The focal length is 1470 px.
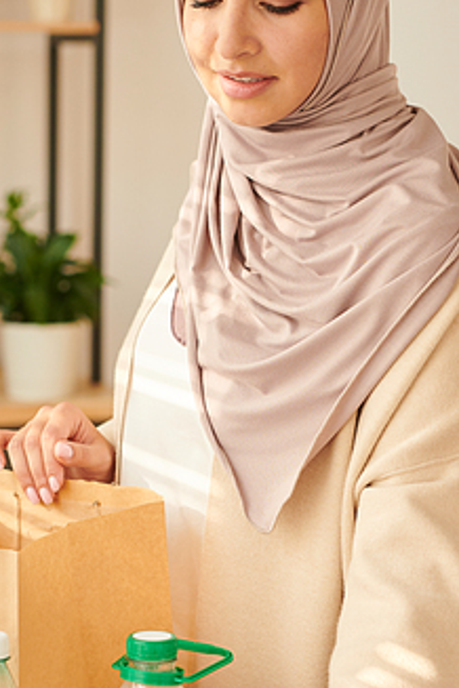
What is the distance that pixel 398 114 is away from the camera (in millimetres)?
1256

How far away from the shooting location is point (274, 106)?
1175 millimetres

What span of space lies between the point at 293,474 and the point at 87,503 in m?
0.16

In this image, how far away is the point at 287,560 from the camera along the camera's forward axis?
3.81 ft

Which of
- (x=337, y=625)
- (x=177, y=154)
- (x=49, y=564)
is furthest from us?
(x=177, y=154)

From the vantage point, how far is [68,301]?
3522mm

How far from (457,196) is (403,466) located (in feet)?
0.77

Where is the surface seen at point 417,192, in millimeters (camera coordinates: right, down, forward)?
(146, -117, 1153)

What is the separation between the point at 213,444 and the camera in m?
1.19

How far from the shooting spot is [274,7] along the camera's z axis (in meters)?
1.15

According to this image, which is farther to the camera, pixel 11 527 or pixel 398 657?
pixel 11 527

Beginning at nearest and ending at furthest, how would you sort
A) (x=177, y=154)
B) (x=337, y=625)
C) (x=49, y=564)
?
(x=49, y=564) → (x=337, y=625) → (x=177, y=154)

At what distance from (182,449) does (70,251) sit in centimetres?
260

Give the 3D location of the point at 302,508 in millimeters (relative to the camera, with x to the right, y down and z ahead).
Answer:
(57, 129, 1151)

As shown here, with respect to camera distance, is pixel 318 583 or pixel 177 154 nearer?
pixel 318 583

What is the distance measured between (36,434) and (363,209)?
35 cm

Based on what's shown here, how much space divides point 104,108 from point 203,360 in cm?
260

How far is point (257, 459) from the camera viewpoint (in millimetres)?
1156

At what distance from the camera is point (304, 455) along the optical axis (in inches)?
43.7

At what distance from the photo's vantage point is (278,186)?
1231 mm

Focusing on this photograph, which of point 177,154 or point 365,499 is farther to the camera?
point 177,154

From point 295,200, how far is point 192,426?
0.68 ft

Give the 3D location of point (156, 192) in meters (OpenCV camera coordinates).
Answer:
(-0.20, -0.42, 4.09)
